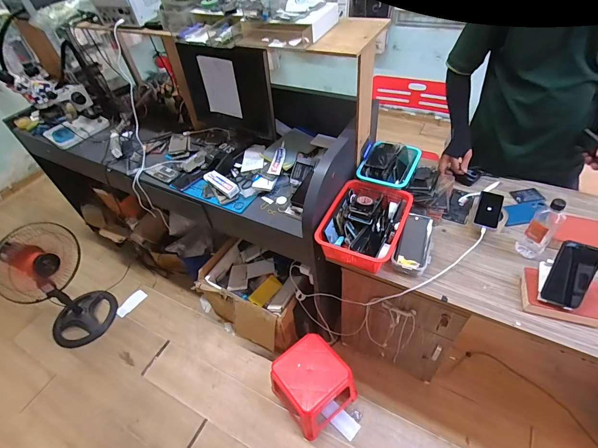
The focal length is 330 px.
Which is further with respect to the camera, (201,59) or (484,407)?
(484,407)

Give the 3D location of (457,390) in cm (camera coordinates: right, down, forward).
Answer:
(66.5, 69.9, 138.0)

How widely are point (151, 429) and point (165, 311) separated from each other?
549 millimetres

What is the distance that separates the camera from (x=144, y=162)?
1.311 metres

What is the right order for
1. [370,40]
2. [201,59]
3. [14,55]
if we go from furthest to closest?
1. [14,55]
2. [201,59]
3. [370,40]

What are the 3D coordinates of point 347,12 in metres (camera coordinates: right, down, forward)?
(0.338, -1.477, 2.294)

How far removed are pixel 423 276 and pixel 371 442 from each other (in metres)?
0.794

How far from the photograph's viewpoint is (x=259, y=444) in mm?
1309

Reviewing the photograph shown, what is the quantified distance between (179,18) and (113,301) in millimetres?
1420

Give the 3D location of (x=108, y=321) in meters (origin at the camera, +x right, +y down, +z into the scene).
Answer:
(-0.987, 0.507, 1.704)

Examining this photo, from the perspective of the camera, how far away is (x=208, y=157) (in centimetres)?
123.4

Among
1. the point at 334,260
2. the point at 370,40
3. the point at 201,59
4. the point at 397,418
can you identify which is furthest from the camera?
the point at 397,418

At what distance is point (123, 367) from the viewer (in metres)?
1.541

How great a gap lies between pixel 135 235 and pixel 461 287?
1603 mm

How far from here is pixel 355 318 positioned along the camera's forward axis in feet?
4.116

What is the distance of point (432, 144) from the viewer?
2600mm

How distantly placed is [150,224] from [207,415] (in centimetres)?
99.2

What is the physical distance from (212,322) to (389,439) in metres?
0.946

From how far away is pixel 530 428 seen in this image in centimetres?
123.6

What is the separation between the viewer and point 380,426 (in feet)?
4.256

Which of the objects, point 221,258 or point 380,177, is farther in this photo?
point 221,258

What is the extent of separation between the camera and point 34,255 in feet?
4.430

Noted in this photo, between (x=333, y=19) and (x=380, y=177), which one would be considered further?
(x=380, y=177)
